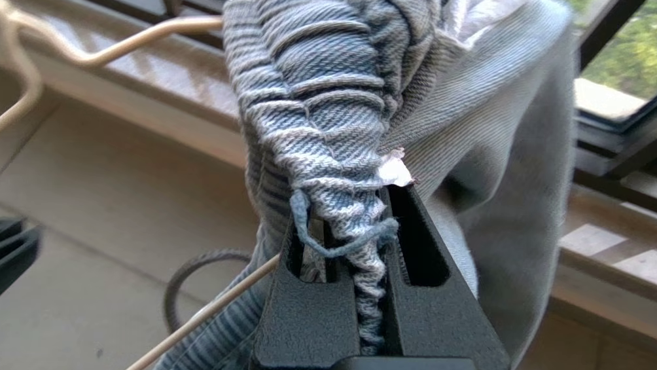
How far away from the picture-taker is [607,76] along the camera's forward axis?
0.48m

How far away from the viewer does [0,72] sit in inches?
37.01

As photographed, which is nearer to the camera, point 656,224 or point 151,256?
point 656,224

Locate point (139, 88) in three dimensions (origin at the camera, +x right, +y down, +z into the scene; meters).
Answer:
(-0.302, -0.154, 0.659)

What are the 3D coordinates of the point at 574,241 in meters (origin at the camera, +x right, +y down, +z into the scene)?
(0.324, 0.074, 0.568)

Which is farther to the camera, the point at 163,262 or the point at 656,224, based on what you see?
the point at 163,262

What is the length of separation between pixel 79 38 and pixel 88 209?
0.34 meters

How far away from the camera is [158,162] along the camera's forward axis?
890 millimetres

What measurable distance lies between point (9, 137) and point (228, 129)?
0.60m

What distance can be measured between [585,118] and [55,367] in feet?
3.02

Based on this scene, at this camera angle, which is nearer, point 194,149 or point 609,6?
point 609,6

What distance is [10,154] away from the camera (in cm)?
87.8

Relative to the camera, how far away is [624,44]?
17.20 inches

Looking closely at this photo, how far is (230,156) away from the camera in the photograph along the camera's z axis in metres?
0.81

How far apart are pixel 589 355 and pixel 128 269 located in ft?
2.82

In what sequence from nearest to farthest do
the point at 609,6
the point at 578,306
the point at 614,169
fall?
the point at 609,6 < the point at 614,169 < the point at 578,306

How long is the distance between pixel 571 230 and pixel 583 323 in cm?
31.1

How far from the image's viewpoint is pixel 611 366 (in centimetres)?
77.0

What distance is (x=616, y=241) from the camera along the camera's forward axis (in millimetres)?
570

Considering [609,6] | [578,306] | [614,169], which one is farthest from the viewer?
[578,306]

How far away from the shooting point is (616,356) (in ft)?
2.54

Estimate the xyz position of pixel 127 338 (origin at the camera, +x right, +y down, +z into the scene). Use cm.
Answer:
(-35.8, 27.3, 75.1)

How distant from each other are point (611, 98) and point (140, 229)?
0.81 metres
